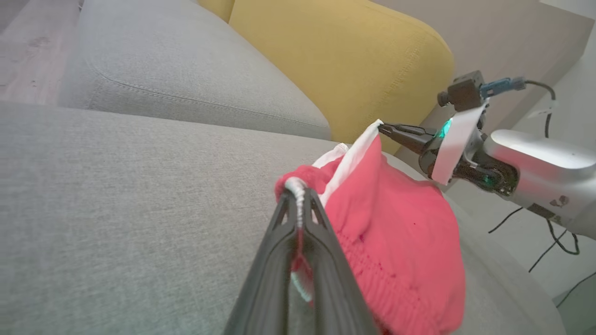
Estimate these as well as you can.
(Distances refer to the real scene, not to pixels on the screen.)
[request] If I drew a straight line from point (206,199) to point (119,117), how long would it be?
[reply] 12.3 cm
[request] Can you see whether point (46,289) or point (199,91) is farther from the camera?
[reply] point (199,91)
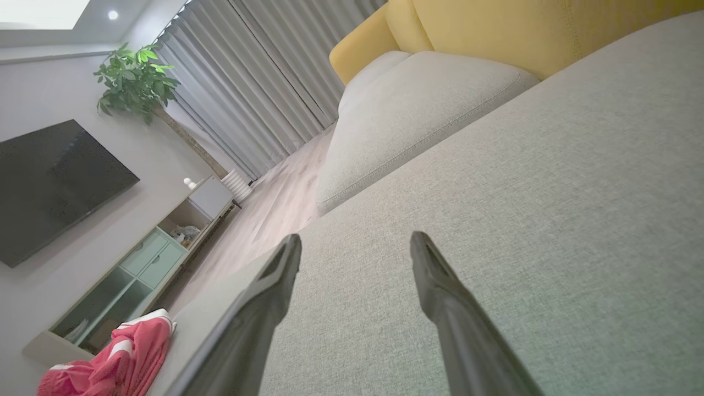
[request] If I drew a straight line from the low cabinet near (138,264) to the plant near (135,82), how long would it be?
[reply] 185.6 cm
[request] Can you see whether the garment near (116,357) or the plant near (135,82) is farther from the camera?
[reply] the plant
